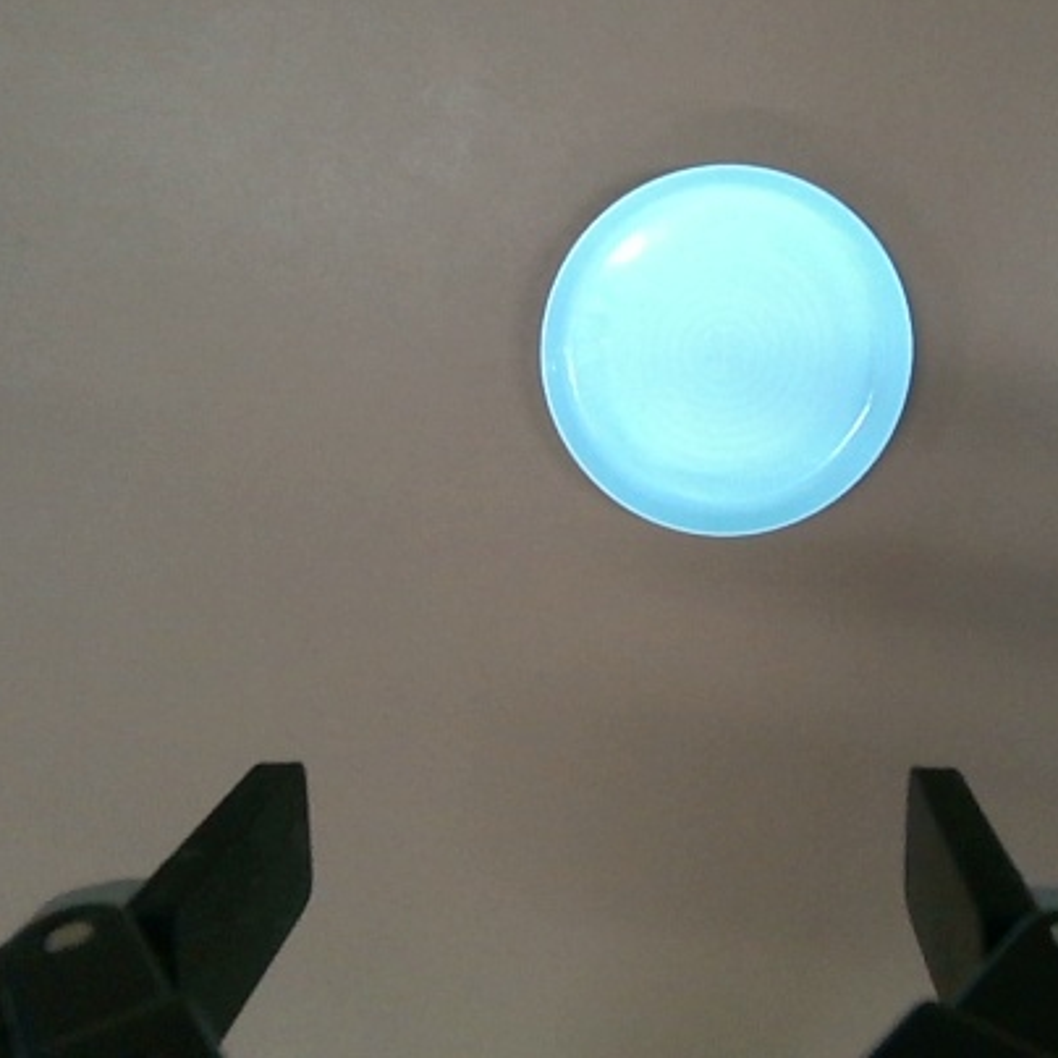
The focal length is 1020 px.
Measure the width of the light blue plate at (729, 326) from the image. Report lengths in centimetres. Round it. About 19 centimetres
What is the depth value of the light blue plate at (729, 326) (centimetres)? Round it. About 52 centimetres
